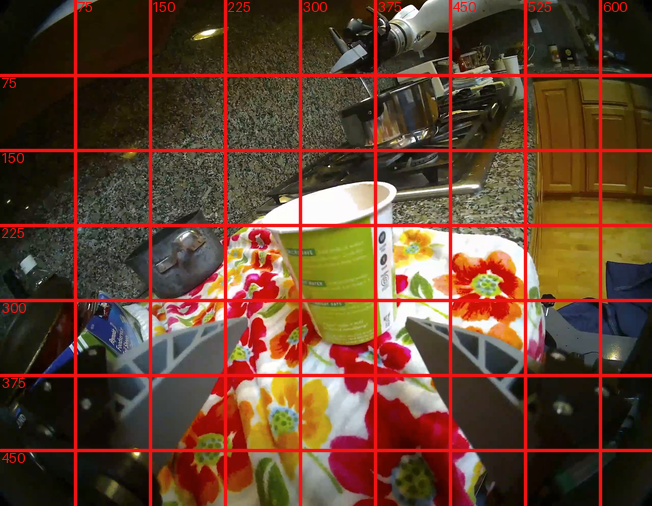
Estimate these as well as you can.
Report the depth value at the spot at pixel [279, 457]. about 12.7 centimetres
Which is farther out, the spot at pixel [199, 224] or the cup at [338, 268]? the spot at pixel [199, 224]
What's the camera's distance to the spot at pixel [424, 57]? about 139.7 centimetres
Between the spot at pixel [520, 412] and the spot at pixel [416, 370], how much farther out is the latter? about 9.1 centimetres
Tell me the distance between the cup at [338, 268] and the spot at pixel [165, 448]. about 10.7 centimetres
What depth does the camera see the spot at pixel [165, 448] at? about 6.2 centimetres
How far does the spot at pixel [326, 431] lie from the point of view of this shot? about 13.4 centimetres
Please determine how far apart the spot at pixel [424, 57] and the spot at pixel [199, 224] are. about 178.6 centimetres
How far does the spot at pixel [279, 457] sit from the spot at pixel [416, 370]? about 9.4 centimetres
